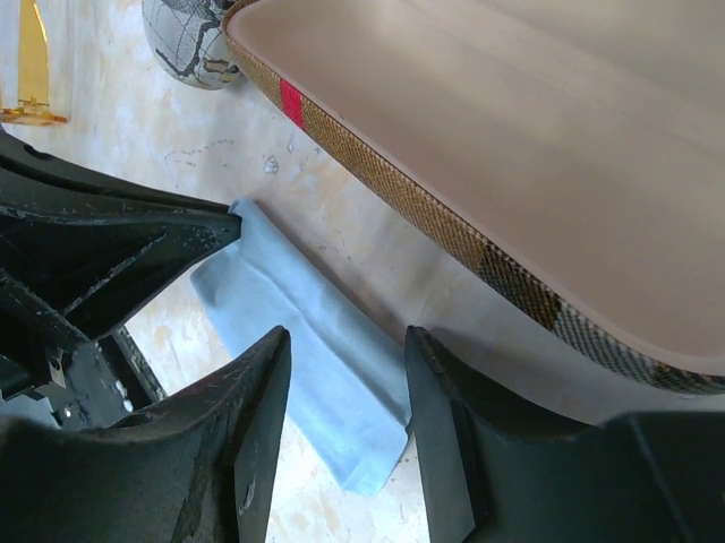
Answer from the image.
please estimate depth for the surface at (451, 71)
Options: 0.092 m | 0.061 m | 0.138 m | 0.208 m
0.138 m
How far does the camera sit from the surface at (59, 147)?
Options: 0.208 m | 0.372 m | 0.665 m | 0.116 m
0.372 m
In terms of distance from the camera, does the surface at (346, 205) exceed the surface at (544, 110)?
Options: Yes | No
Yes
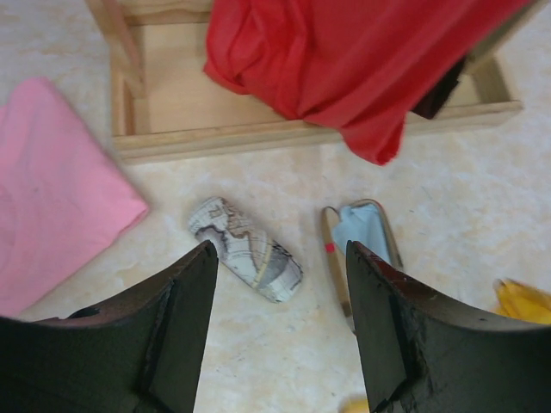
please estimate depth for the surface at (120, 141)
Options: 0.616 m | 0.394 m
0.394 m
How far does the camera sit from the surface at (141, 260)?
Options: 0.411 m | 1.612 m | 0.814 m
0.411 m
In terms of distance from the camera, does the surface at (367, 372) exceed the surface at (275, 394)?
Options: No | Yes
No
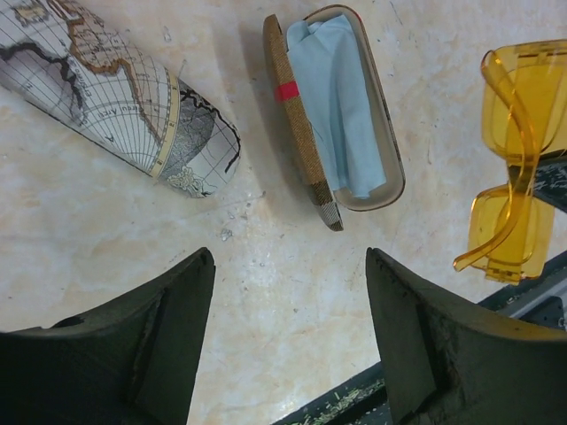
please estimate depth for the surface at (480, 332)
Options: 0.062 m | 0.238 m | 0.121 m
0.062 m
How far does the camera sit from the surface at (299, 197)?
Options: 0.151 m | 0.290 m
0.290 m
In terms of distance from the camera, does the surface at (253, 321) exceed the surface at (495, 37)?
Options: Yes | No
No
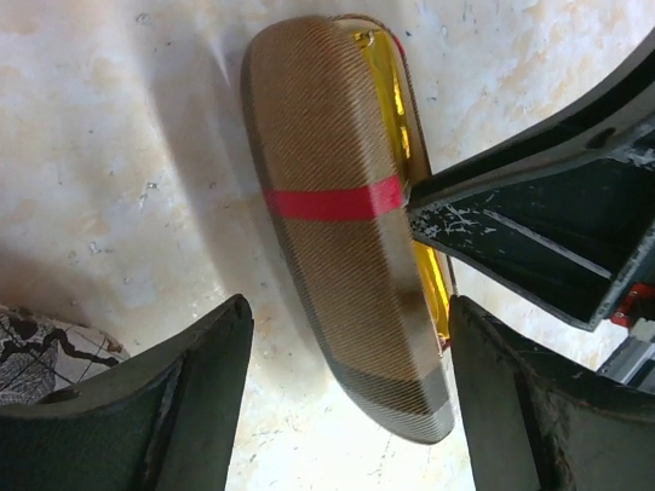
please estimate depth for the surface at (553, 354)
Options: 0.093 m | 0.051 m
0.093 m
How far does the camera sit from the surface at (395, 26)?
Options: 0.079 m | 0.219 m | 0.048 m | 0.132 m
0.219 m
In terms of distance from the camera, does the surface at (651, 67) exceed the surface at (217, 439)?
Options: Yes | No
Yes
